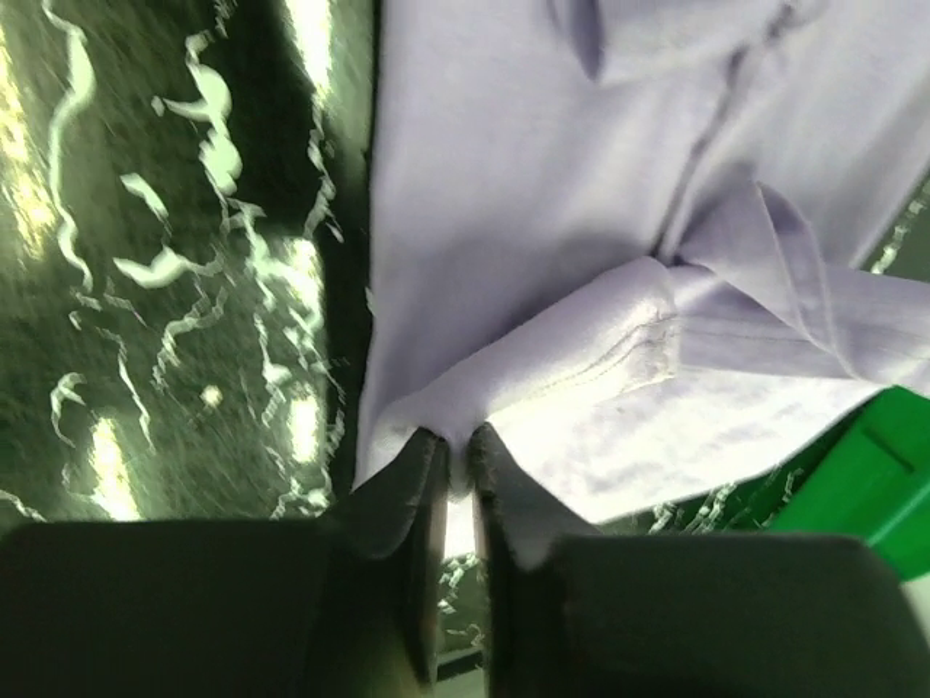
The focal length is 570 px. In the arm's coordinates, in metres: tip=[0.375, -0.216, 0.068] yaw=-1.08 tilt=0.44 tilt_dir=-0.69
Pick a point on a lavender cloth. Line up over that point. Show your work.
Lavender cloth: at (602, 282)
Going straight down, the gripper lands at: (405, 330)
Error right in the image: about 0.059 m
Error up in the image: about 0.016 m
Image right, in the arm's axes = (cos(yaw), sin(yaw)) = (cos(-1.08), sin(-1.08)) = (0.471, -0.882)
Image up, in the arm's axes = (-sin(yaw), cos(yaw)) = (0.882, 0.471)
Move = error right * image right + error up * image up = 0.059 * (0.471, -0.882) + 0.016 * (0.882, 0.471) = (0.042, -0.045) m
Goal = tip + move = (0.375, -0.216) + (0.042, -0.045) = (0.417, -0.261) m
Length of the move = sqrt(0.042^2 + (-0.045)^2) = 0.062 m
Lined up before the move (within 0.02 m)? 0.062 >= 0.02, so no
